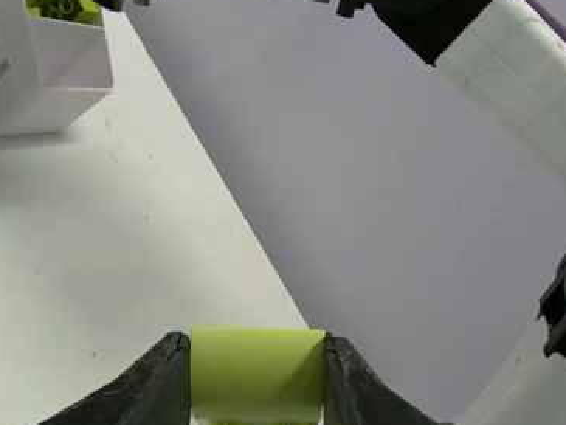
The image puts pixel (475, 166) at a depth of 737 millimetres.
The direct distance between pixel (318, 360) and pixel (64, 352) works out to 355 millimetres.
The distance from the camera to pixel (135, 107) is 706 millimetres.
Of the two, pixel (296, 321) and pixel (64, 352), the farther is pixel (296, 321).
